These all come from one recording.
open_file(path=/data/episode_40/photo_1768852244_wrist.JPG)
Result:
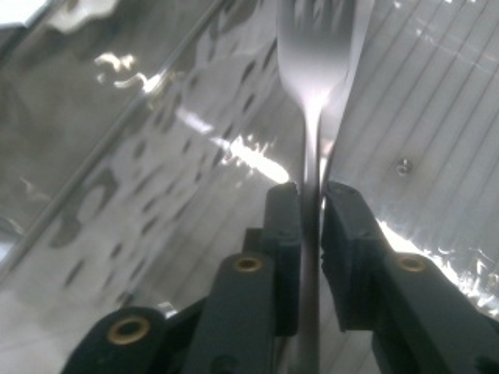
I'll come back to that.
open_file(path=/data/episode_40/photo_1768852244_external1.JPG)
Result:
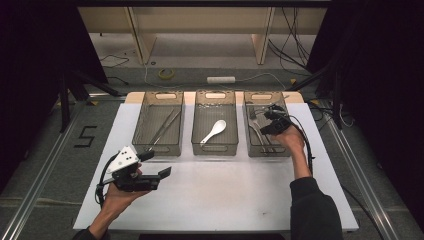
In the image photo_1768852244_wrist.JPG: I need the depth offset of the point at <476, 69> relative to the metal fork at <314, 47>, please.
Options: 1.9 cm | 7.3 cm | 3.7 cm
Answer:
7.3 cm
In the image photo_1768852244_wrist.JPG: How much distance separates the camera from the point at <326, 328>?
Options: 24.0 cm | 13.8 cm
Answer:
13.8 cm
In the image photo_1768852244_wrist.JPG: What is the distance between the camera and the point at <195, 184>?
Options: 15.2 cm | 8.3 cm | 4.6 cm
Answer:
15.2 cm
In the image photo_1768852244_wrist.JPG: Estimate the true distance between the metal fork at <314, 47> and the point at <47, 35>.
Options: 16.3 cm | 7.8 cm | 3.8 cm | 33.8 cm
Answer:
7.8 cm
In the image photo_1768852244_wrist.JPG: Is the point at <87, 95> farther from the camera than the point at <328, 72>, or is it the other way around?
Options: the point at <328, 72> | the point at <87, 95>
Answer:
the point at <87, 95>
